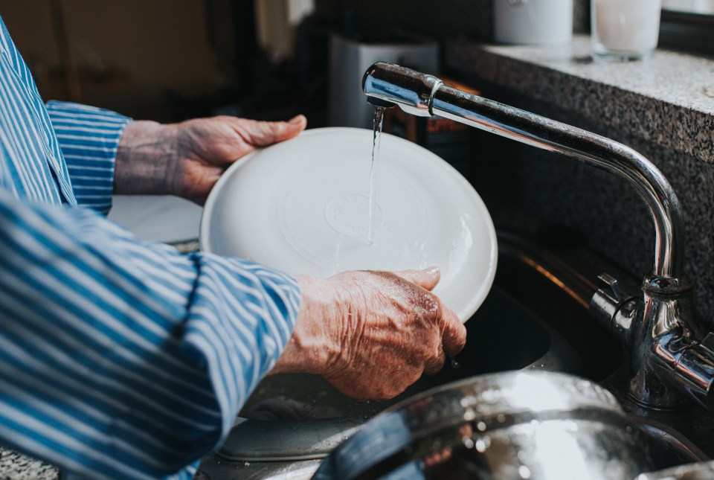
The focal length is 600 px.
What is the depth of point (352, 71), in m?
1.452
